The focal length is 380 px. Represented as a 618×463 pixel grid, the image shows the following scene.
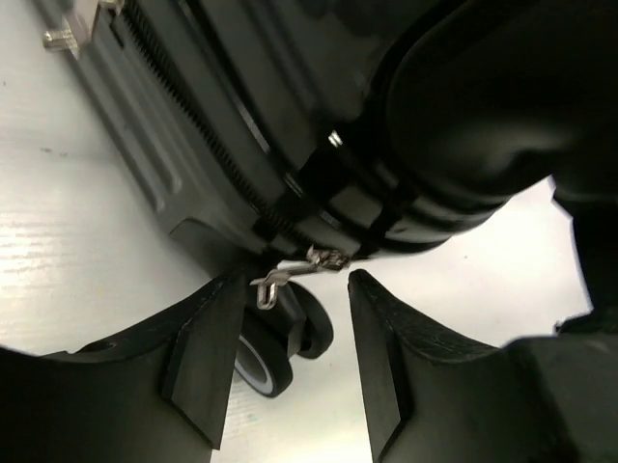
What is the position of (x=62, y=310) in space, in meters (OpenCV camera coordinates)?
(-0.127, 0.037, 0.191)

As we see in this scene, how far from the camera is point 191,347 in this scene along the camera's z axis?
0.097 metres

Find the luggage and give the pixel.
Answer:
(193, 125)

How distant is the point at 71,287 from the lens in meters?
0.195

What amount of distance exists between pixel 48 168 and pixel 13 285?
0.205 feet

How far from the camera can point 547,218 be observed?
551mm

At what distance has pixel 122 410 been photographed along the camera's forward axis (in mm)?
63

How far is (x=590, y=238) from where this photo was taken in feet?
0.448

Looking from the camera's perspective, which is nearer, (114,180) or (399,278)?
(114,180)

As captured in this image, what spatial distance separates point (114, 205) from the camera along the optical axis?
0.214 meters

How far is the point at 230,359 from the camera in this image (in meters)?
0.144

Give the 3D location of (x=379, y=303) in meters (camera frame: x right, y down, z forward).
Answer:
(0.019, 0.019, 0.108)

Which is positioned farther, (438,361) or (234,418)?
(234,418)

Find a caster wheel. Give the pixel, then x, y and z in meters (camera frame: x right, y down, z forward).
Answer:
(275, 352), at (-0.020, 0.062, 0.204)

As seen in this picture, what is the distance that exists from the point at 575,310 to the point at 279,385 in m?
0.529

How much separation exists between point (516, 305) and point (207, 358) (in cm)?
44.7

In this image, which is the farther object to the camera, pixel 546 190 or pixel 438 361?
pixel 546 190

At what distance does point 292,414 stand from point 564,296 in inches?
18.56

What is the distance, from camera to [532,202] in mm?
534
